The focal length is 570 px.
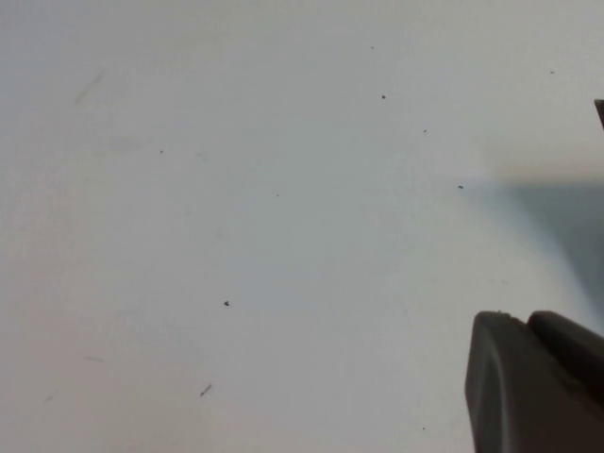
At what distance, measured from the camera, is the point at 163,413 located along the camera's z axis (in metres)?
0.23

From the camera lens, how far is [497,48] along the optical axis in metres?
0.35

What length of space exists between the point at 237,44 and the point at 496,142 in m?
0.17

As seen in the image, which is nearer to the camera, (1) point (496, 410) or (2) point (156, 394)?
(1) point (496, 410)

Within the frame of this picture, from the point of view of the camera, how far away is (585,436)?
69 mm

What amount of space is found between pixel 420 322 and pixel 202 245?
0.349ft

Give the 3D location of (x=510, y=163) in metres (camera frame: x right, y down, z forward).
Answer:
(0.108, -0.036, 0.294)

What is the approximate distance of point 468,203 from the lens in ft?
0.92

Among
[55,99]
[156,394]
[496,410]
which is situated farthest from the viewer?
[55,99]

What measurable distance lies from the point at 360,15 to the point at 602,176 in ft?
0.59

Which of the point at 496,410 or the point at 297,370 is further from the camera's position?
the point at 297,370

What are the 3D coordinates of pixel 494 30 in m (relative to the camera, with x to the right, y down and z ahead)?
(0.122, -0.128, 0.360)

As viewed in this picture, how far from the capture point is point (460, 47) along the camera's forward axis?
0.35 metres

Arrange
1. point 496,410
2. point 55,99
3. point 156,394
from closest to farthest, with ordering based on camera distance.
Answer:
point 496,410, point 156,394, point 55,99

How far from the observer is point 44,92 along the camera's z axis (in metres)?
0.33

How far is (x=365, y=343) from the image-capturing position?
24.0 centimetres

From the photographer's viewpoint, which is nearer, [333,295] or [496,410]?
[496,410]

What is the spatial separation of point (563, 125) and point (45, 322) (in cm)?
27.7

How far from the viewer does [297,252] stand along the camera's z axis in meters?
0.27

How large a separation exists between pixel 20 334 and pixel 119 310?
4.3 centimetres

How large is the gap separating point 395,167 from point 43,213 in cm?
17.8

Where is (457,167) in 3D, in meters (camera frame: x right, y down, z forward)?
(0.081, -0.034, 0.293)

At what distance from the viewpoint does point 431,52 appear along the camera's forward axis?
1.140 ft
